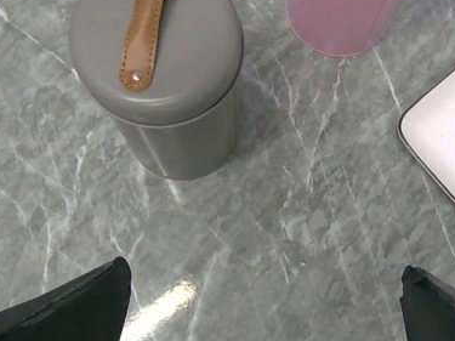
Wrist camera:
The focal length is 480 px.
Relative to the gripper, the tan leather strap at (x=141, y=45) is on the left.
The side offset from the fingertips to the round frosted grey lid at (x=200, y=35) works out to 47 mm to the left.
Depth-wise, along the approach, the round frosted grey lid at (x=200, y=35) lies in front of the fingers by 188 mm.
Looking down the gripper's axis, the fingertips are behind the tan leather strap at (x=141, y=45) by 174 mm.
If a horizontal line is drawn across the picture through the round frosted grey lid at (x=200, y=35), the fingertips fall below it.
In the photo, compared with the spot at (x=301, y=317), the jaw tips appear higher.
